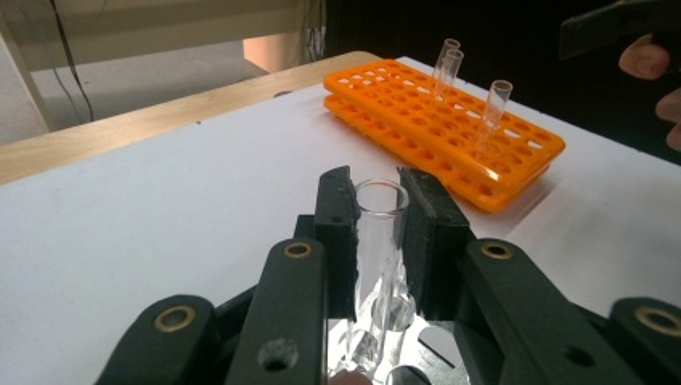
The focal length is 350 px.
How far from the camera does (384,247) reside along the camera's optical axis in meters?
0.09

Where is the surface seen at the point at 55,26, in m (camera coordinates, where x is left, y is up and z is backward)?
(0.949, 0.555, -1.153)

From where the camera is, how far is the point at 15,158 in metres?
0.34

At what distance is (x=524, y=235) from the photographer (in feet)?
1.01

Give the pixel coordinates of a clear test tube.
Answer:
(379, 233)

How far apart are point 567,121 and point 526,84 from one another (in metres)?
0.16

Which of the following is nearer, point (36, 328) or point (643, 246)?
point (36, 328)

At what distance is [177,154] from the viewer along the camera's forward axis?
345 millimetres

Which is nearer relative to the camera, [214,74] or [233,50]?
[214,74]

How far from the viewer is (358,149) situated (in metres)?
0.38

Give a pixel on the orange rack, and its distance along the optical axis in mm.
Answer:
[402, 100], 387 mm

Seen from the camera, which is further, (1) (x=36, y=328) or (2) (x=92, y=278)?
(2) (x=92, y=278)

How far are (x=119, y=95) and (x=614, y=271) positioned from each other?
2.08 m

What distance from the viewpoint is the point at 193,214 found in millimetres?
287

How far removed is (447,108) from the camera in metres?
0.38

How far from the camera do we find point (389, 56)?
139.2cm

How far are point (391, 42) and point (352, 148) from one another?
3.723 feet

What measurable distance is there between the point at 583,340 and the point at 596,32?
262 mm

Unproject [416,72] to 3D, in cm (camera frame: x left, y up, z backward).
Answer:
(-9.7, 15.2, -44.1)
